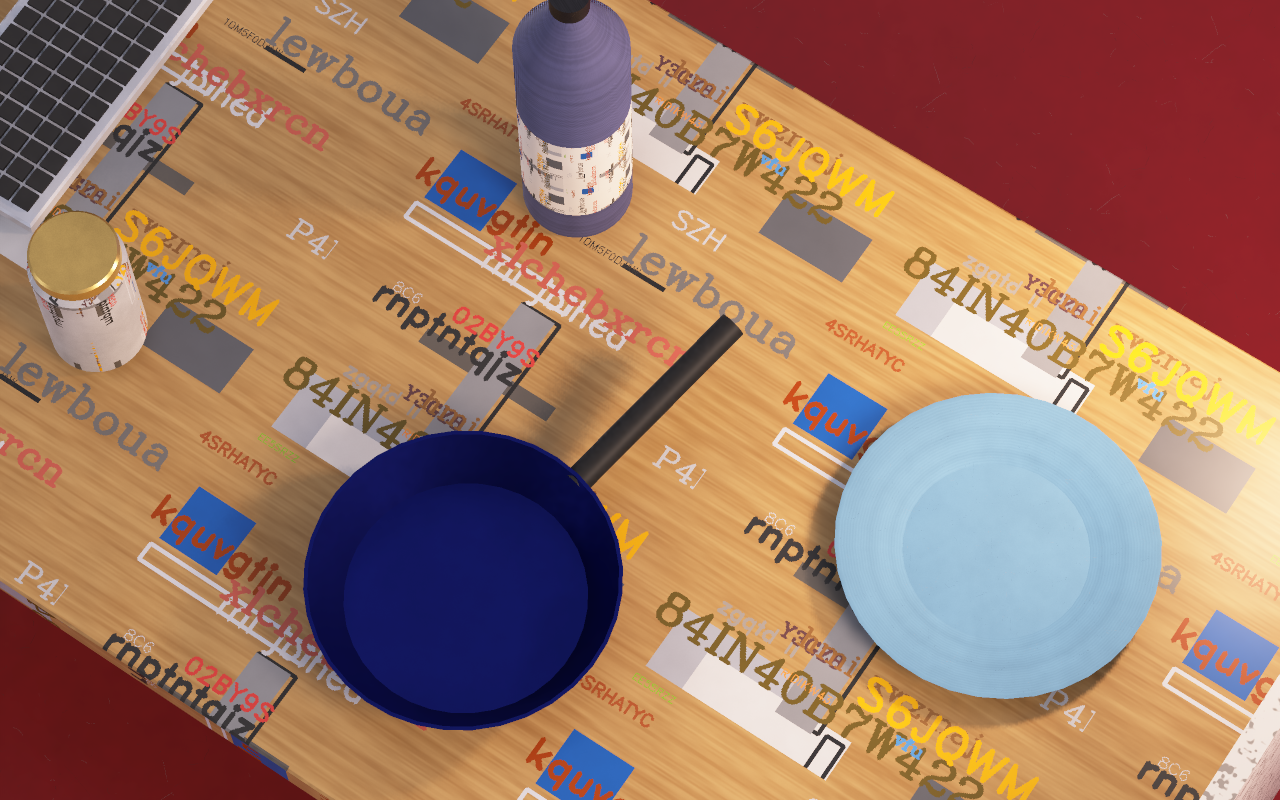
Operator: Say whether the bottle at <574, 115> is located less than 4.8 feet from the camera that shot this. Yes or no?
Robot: no
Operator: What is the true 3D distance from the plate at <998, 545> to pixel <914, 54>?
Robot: 3.5 feet
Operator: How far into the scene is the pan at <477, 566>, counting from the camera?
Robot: 9.2 feet
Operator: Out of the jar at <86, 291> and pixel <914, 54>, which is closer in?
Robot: the jar at <86, 291>
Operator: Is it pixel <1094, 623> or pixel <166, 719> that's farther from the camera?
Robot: pixel <166, 719>
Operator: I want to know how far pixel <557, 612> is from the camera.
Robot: 9.1 feet
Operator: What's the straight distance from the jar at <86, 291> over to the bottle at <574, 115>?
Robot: 1.3 feet
